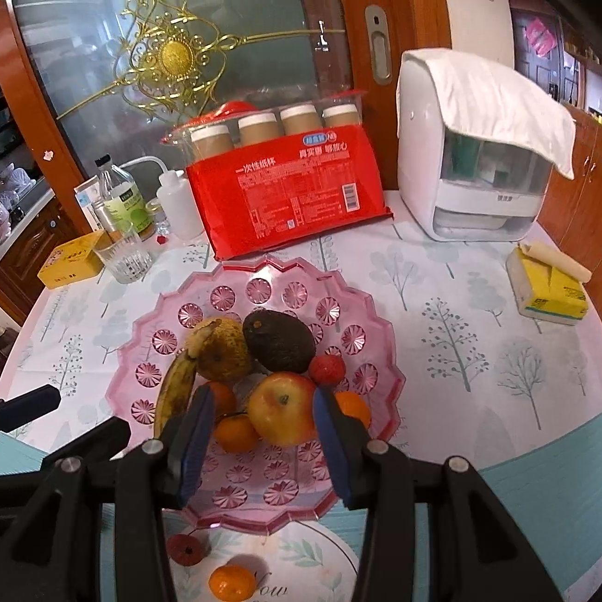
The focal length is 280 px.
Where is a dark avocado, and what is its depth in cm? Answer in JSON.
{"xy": [279, 339], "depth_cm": 24.8}
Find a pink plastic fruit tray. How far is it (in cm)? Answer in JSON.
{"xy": [266, 487], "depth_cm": 20.2}
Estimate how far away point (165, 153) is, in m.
0.49
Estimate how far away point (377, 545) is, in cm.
4.3
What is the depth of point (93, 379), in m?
0.35
